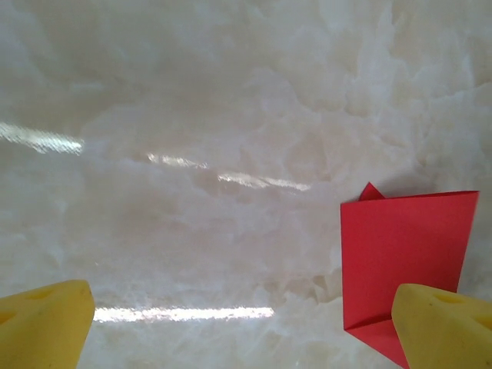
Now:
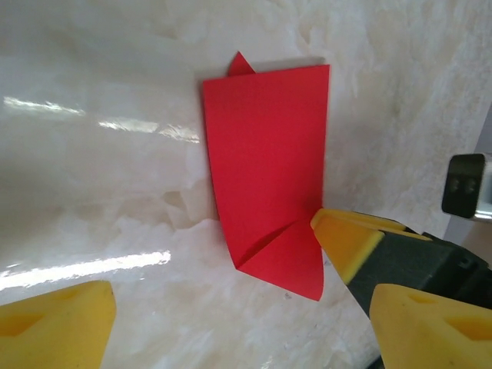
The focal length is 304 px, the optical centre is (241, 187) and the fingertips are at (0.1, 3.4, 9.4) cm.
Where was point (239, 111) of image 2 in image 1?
[369, 221]
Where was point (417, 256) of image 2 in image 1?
out of view
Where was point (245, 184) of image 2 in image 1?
[370, 272]
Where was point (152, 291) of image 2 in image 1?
[299, 346]
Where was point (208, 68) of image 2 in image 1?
[349, 195]
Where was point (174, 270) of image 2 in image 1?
[315, 332]
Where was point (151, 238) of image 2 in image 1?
[302, 307]
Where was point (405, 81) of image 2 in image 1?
out of view
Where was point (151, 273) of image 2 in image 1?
[299, 332]
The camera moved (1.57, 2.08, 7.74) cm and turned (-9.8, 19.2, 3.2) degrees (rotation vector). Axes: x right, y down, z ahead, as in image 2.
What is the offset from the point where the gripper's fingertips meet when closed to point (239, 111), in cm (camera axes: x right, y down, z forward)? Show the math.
In image 1: (369, 221)
Lens distortion: small
Without the rotation = (369, 221) rotated by (9.8, -19.2, -3.2) degrees = (260, 164)
Disparity in y = 164 - 111 = 53 px
Pixels from centre = 164 - 187 = -23 px
Depth = (focal length * move down - pixels from centre * move ahead) / disparity = (304 * 2.08 - (-23) * 7.74) / 53 = (632.32 - (-178.02)) / 53 = 810.34 / 53 = 15.3 cm
Right of the camera = (x - centre x) * depth / focal length = (239 - 241) * 15.3 / 304 = -0.1 cm
Down from the camera = (y - centre y) * depth / focal length = (111 - 187) * 15.3 / 304 = -3.8 cm
From the fingertips = (right, down, depth) - fingertips = (-0.1, -3.8, 15.3) - (0.1, 3.4, 9.4) = (-0.2, -7.2, 5.9) cm
If I closed now, would that point be between the fingertips? no
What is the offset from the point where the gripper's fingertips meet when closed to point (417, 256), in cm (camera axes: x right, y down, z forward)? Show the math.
In image 1: out of view, so can't triangulate
Depth ~ 14.8 cm
Right of the camera = (x - centre x) * depth / focal length = (417 - 241) * 14.8 / 304 = 8.6 cm
Down from the camera = (y - centre y) * depth / focal length = (256 - 187) * 14.8 / 304 = 3.4 cm
From the fingertips = (right, down, depth) - fingertips = (8.6, 3.4, 14.8) - (0.1, 3.4, 9.4) = (8.5, 0.0, 5.4) cm
If I closed now, would that point be between the fingertips? no
